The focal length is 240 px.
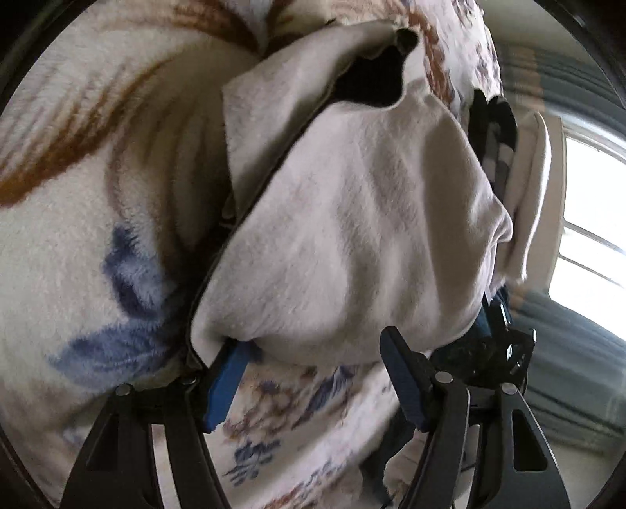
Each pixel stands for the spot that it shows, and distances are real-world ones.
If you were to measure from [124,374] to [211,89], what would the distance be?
11.3cm

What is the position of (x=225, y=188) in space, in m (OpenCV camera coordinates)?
(-0.032, -0.030, 0.081)

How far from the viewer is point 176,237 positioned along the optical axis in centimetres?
7.6

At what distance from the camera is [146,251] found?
0.069 meters

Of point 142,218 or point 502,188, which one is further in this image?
point 502,188

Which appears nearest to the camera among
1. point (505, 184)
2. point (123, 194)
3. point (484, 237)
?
point (123, 194)

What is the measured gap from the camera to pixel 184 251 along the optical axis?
0.260ft

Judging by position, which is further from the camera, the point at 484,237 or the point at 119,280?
the point at 484,237

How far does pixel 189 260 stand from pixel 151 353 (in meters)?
0.042

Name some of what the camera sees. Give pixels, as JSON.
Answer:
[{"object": "beige small garment", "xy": [352, 219]}, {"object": "flowered blanket", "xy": [78, 196]}]

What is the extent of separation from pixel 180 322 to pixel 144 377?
0.102 feet

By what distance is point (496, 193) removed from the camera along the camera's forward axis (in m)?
0.268

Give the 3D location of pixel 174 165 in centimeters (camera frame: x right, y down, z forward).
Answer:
(-4.7, -3.6, 6.6)

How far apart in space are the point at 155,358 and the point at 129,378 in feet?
0.051

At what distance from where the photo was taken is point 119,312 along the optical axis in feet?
0.208

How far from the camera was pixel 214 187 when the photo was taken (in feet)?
0.256

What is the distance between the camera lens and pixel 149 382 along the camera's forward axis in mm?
77

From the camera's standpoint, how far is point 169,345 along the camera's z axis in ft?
0.270
